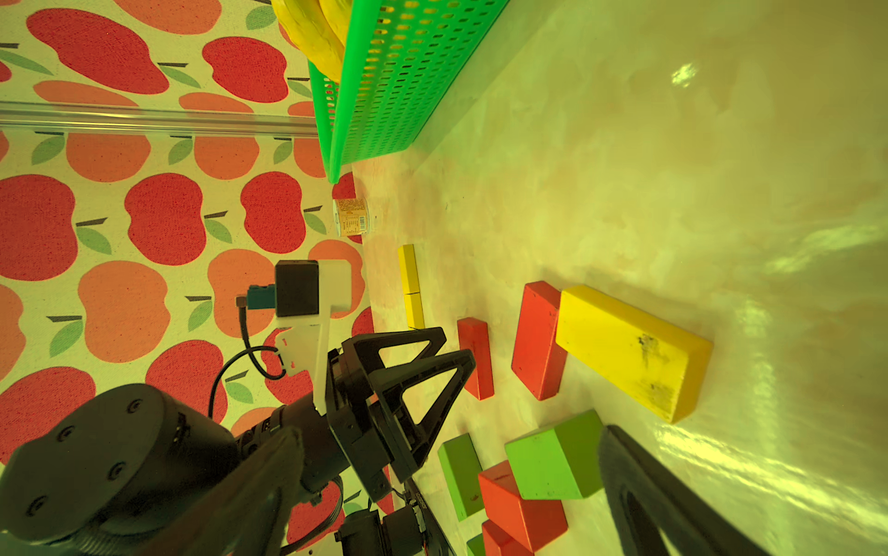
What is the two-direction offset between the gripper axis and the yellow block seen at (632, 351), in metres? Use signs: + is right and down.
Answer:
(+0.076, -0.001)
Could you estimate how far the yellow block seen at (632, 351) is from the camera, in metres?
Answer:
0.129
